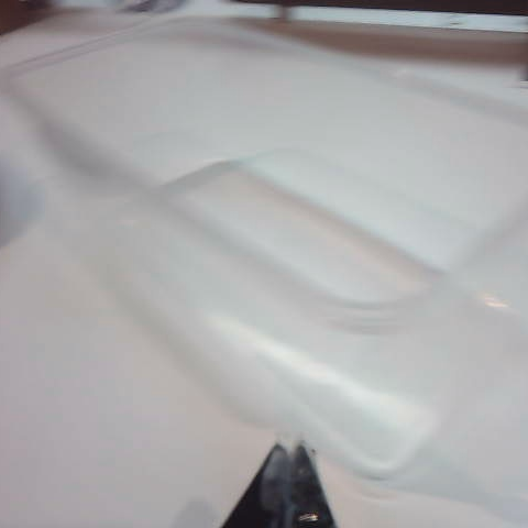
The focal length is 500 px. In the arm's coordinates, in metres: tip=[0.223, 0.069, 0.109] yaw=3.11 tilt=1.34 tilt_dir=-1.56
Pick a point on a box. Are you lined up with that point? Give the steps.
Box: pixel (338, 276)
Where the gripper would land, going straight down: below the image
Error right in the image ≈ 0.000 m
Error up in the image ≈ 0.164 m
Image right, in the arm's axes = (cos(yaw), sin(yaw)) = (cos(3.11), sin(3.11)) = (-1.000, 0.032)
Image up, in the arm's axes = (-sin(yaw), cos(yaw)) = (-0.032, -1.000)
Move = error right × image right + error up × image up = 0.000 × (-1.000, 0.032) + 0.164 × (-0.032, -1.000) = (-0.005, -0.164) m
Goal = tip + move = (0.223, 0.069) + (-0.005, -0.164) = (0.218, -0.095) m
Distance to move = √((-0.005)² + (-0.164)²) = 0.164 m
Lined up (within 0.02 m)? 0.164 ≥ 0.02, so no
